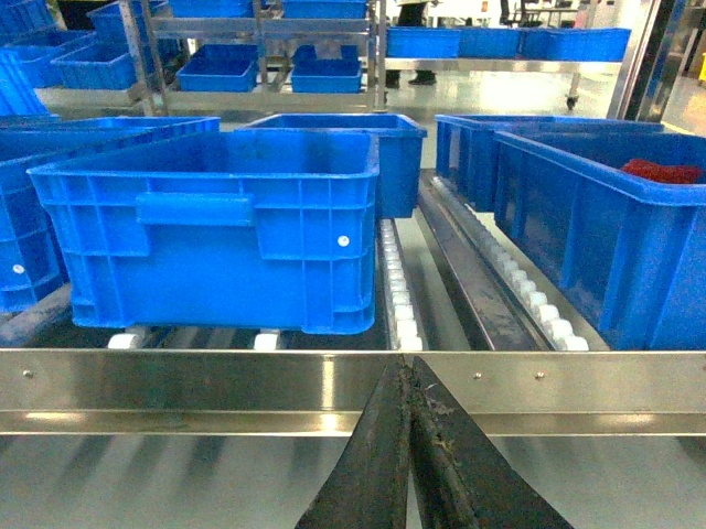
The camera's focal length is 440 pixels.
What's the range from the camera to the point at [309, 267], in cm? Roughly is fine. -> Around 42 cm.
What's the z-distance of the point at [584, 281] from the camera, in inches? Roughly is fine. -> Estimated at 20 in.
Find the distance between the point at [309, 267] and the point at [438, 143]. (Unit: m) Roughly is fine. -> Approximately 0.86 m.
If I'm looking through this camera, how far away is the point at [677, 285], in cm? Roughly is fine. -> Close to 40 cm.
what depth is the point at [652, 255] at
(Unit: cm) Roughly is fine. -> Maybe 39 cm.
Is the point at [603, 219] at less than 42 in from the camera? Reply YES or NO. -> YES.
